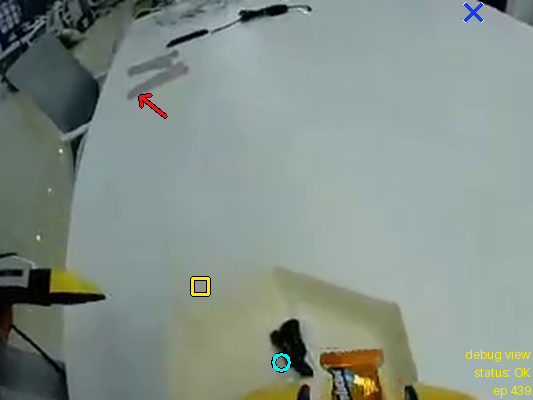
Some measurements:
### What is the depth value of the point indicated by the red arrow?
Approximately 68.8 cm.

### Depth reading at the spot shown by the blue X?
Approximately 79.4 cm.

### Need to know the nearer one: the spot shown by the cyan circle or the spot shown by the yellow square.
The spot shown by the cyan circle.

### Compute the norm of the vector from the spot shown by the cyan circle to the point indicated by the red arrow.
Approximately 62.5 cm.

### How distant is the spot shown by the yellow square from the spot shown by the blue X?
Approximately 103.6 cm.

